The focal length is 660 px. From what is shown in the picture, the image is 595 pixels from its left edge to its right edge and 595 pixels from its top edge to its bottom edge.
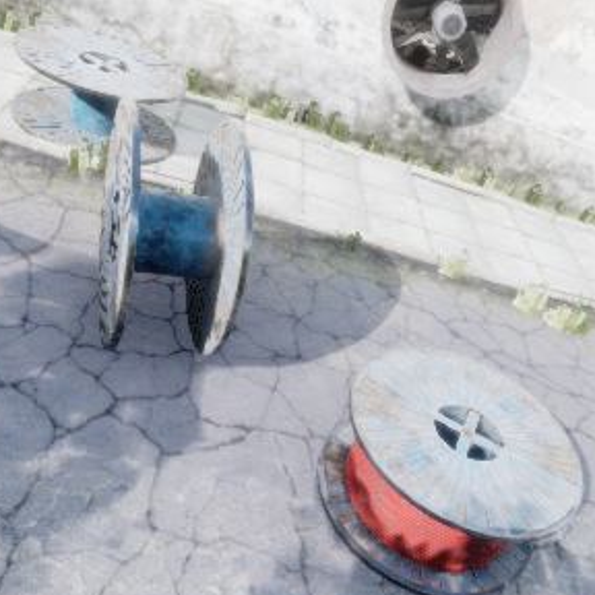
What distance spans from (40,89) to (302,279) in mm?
4802

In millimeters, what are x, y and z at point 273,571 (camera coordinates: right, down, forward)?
(-161, 2028, 4743)

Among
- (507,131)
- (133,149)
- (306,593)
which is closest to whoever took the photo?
(306,593)

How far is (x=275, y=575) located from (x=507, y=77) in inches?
389

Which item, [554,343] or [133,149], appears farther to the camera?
[554,343]

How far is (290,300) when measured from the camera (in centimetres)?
765

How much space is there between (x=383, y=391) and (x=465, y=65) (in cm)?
839

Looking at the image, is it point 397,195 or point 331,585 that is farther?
point 397,195

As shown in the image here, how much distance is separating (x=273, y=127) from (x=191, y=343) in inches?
238

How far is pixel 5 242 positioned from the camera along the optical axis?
7.01 metres

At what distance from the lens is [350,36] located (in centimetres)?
1142

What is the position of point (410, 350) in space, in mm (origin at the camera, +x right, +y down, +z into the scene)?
(1053, 498, 5955)

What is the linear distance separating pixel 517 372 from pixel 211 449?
13.5 ft

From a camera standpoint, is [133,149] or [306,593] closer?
[306,593]

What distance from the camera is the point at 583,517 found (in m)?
6.09

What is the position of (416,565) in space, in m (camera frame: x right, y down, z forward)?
(0.97, 2.16, 5.07)

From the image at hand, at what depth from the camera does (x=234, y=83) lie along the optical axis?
11.9 meters

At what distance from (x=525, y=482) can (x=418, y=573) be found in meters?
1.12

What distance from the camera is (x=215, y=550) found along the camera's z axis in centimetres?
477

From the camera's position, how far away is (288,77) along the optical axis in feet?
38.8

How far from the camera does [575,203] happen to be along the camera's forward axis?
12976 millimetres

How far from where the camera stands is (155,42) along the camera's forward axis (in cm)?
1159

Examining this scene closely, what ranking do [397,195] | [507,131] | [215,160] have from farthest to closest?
[507,131] → [397,195] → [215,160]
